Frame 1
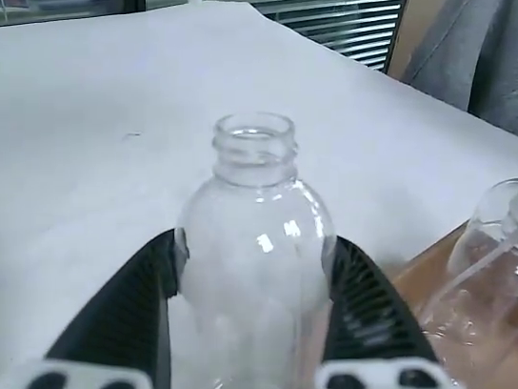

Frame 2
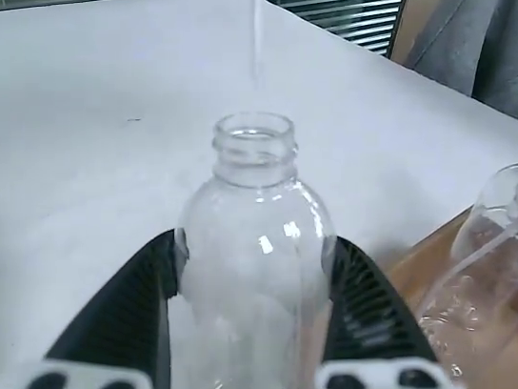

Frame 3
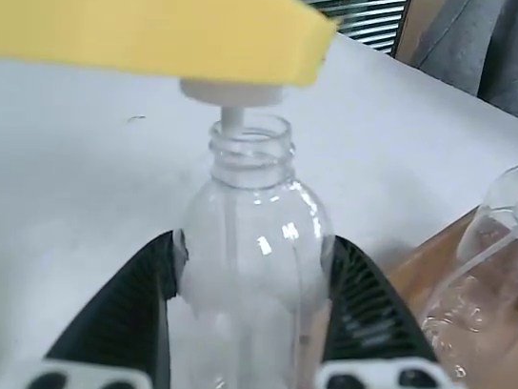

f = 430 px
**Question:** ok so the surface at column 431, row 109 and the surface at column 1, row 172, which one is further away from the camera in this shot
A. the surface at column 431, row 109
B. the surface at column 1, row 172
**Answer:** A

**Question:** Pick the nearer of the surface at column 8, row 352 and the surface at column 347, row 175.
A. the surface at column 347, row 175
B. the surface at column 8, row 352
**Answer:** B

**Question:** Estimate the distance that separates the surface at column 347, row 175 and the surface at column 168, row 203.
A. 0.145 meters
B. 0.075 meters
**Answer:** A

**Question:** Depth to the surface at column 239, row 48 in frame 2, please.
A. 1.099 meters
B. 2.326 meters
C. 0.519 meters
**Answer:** C

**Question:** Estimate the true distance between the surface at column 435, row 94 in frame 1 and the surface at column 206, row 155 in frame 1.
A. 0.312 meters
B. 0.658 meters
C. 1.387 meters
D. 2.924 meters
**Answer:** A

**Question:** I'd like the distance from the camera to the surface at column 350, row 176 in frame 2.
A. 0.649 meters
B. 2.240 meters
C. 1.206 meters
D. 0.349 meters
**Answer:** D

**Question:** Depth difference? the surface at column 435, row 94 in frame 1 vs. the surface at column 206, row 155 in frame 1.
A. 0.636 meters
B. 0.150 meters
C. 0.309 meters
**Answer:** B

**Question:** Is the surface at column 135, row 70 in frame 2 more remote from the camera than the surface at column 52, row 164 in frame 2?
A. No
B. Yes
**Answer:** B

